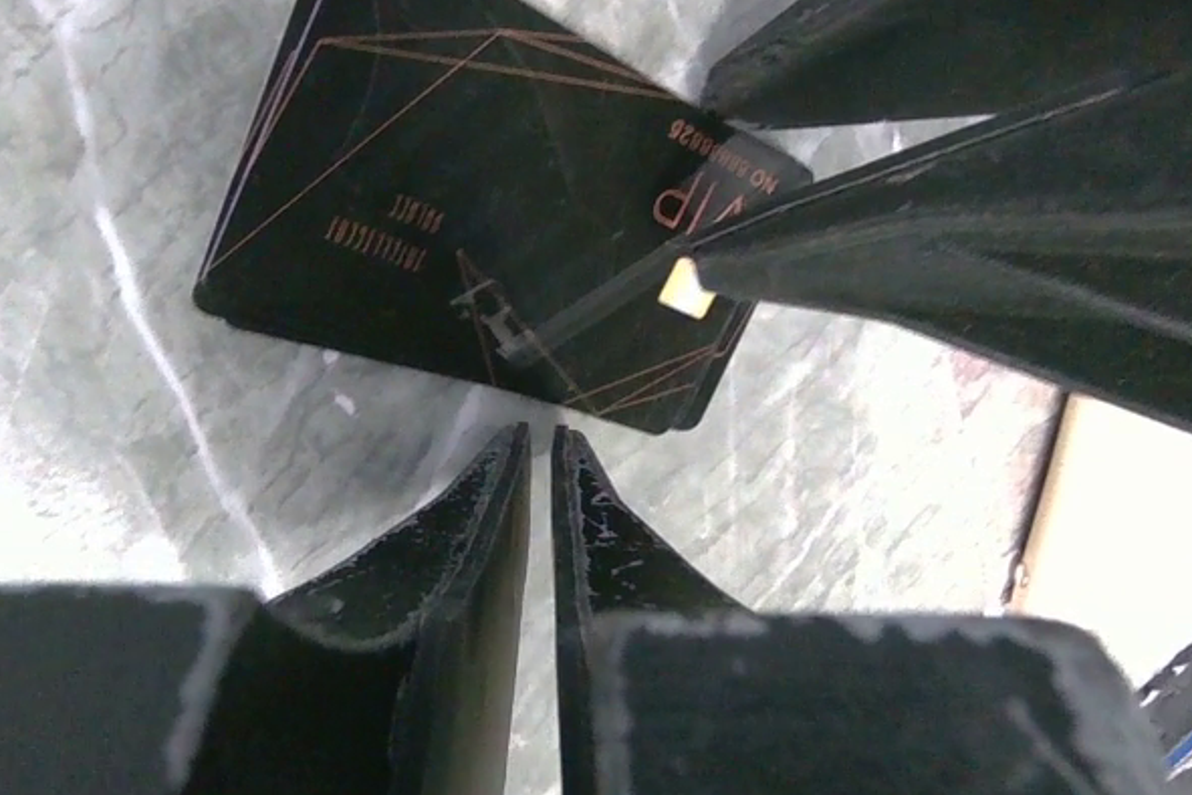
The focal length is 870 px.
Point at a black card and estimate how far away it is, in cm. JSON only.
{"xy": [479, 184], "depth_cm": 12.8}
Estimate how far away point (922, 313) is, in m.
0.123
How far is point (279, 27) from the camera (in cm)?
11.1
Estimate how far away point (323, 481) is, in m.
0.139
